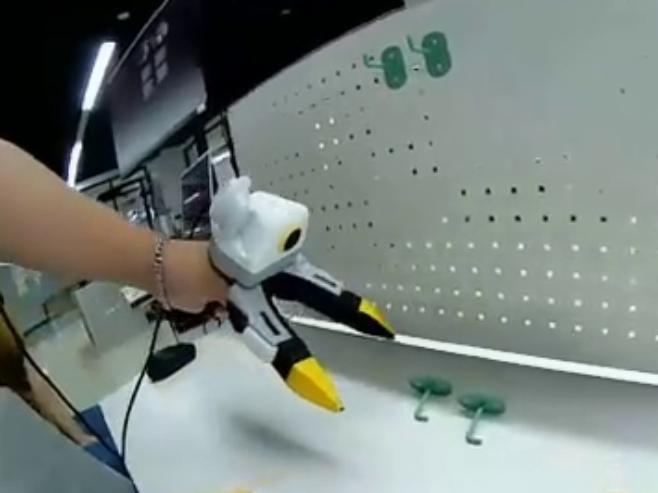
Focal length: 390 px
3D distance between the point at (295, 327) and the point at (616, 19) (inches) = 23
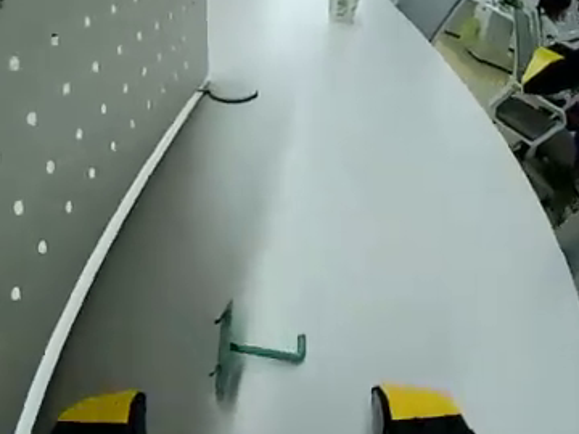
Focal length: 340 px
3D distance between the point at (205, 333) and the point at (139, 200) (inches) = 4
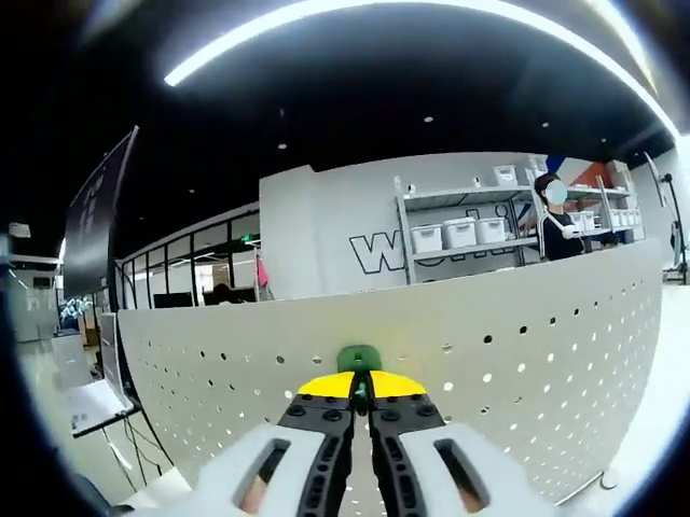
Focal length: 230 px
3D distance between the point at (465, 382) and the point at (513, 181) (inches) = 99
